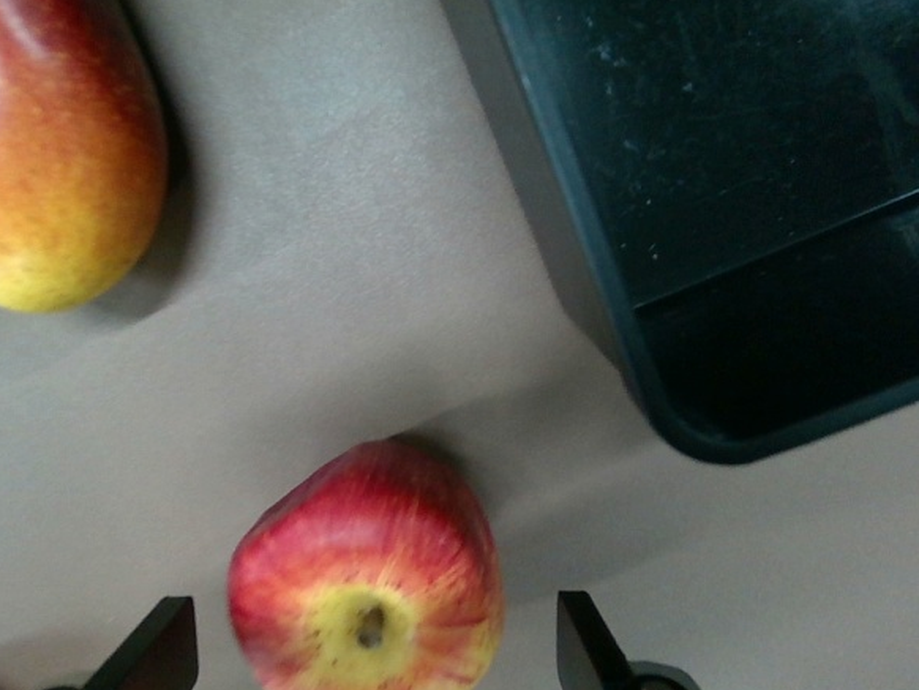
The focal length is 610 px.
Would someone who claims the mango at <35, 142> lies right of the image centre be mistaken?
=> yes
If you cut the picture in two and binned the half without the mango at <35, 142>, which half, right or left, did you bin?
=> right
